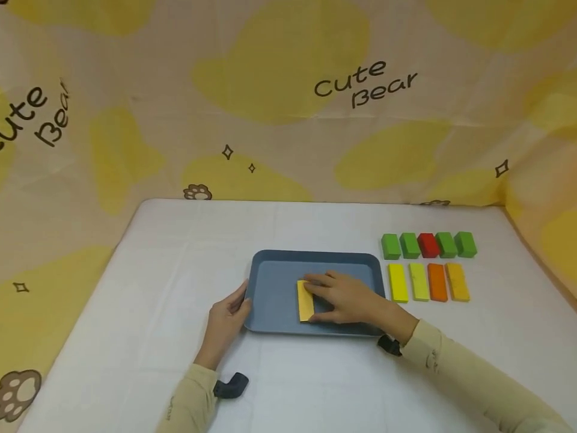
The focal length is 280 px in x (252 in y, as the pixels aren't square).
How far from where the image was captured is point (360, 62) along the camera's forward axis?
480 mm

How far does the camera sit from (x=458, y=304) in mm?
559

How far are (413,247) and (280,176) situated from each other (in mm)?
367

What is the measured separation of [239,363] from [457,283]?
474mm

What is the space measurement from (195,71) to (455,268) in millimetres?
677

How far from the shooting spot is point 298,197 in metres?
0.77

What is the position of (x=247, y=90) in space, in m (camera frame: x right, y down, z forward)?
(-0.076, -0.258, 0.528)

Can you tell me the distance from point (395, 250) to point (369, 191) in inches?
7.29

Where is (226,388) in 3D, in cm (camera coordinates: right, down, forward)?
(-9.6, 29.8, 44.6)

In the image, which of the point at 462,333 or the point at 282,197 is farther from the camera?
the point at 282,197

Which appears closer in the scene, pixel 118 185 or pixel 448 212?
pixel 118 185

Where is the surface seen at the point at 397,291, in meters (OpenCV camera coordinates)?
(0.226, 0.174, 0.584)

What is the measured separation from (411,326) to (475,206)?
0.49 m

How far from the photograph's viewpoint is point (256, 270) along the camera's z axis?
0.63 m

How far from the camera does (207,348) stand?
0.48m

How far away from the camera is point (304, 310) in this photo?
55.3 cm

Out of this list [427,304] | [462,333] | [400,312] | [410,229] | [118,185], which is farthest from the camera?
[410,229]

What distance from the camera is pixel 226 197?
769 mm

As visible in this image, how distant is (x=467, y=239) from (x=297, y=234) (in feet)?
1.30

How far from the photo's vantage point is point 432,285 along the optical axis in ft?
1.97

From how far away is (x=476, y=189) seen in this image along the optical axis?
67.5 centimetres

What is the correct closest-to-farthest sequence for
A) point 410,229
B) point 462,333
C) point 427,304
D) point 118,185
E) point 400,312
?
point 400,312 < point 462,333 < point 427,304 < point 118,185 < point 410,229

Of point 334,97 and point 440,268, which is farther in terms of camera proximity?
point 440,268
